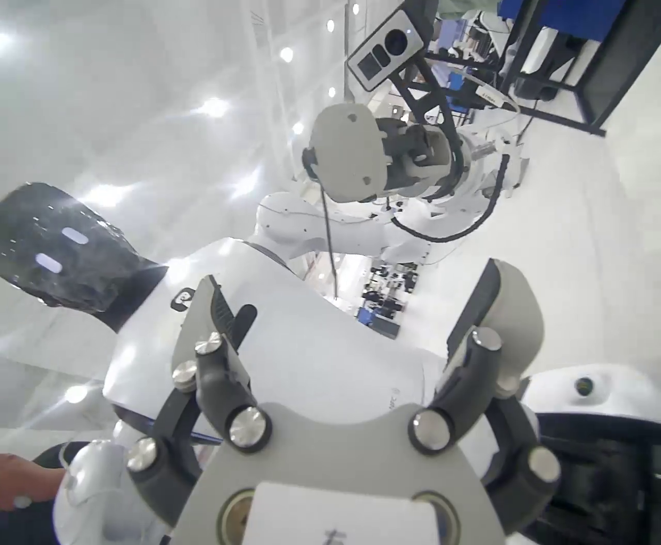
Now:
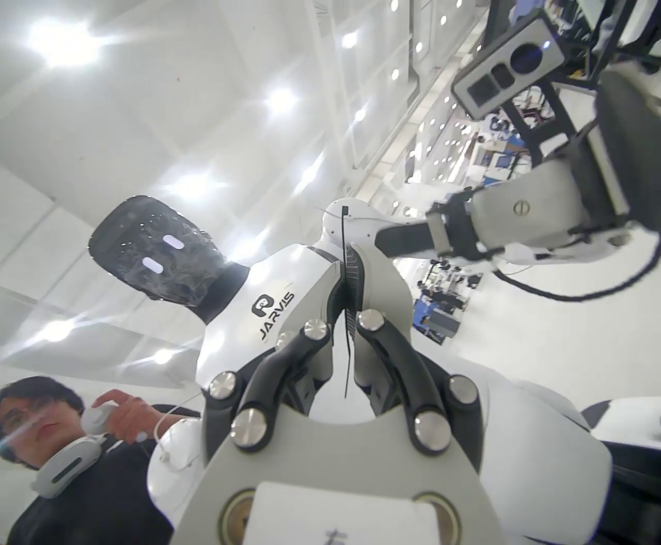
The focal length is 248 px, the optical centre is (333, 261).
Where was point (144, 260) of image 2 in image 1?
[38, 257]
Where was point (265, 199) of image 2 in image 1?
[198, 209]
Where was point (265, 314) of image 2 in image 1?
[187, 307]
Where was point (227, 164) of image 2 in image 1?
[153, 170]
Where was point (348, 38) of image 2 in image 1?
[285, 52]
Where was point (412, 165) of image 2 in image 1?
hidden
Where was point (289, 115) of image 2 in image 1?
[224, 124]
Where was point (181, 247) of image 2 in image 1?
[84, 242]
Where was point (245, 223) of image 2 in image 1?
[174, 235]
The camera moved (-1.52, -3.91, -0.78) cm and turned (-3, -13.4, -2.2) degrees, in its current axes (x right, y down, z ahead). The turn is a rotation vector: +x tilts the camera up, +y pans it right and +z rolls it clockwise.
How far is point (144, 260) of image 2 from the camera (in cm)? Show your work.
Same point in image 1: (38, 257)
Lens distortion: too large to triangulate
Estimated depth ≈ 42.1 cm
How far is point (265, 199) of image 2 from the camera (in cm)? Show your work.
Same point in image 1: (198, 209)
Lens distortion: small
Without the rotation = (198, 209) rotated by (3, 13.4, 2.2) degrees = (267, 197)
Parallax in x = 267 - 265 = 2 px, too small to triangulate
Estimated depth ≈ 432.4 cm
